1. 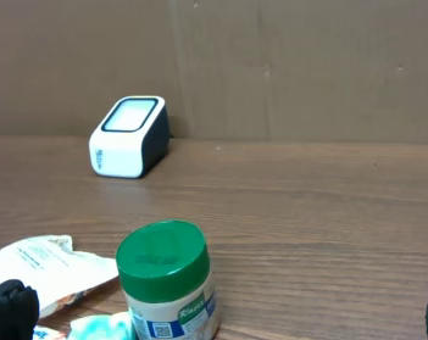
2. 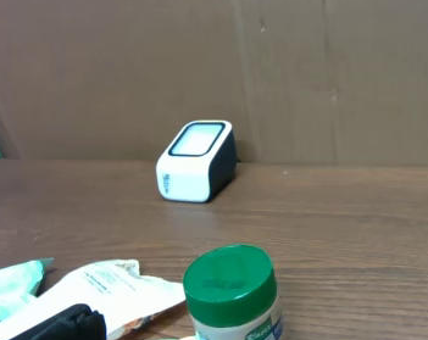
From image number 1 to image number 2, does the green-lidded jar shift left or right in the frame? Right.
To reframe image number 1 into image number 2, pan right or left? Left.
